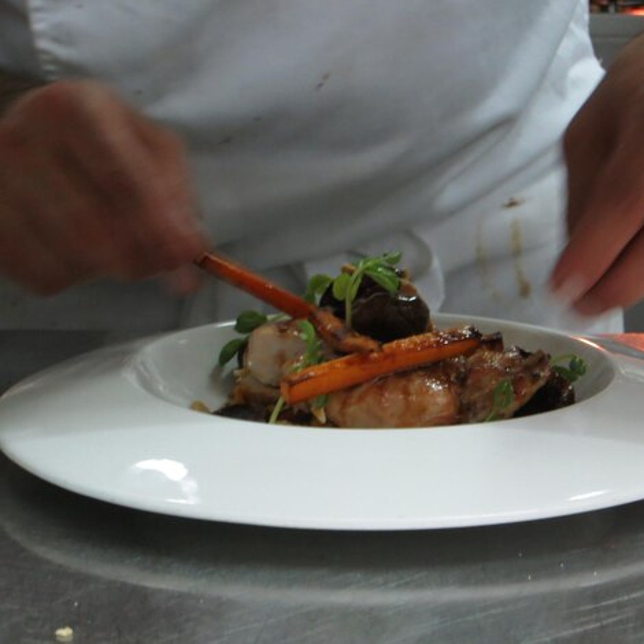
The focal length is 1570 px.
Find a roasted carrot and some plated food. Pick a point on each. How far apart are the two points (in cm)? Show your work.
Roasted carrot: pixel (378, 363), depth: about 59.8 cm
Plated food: pixel (382, 361), depth: about 59.8 cm
Offset in the image plane: about 0.2 cm
Depth offset = 59.8 - 59.8 = 0.0 cm
Distance = sqrt(offset in the image plane^2 + depth offset^2) = sqrt(0.2^2 + 0.0^2) = 0.2 cm
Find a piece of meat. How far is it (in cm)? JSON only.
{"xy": [402, 399], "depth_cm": 58.8}
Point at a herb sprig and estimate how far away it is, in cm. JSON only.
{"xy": [303, 363], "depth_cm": 61.6}
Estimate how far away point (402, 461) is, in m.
0.511
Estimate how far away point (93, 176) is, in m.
0.587
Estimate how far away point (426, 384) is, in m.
0.595
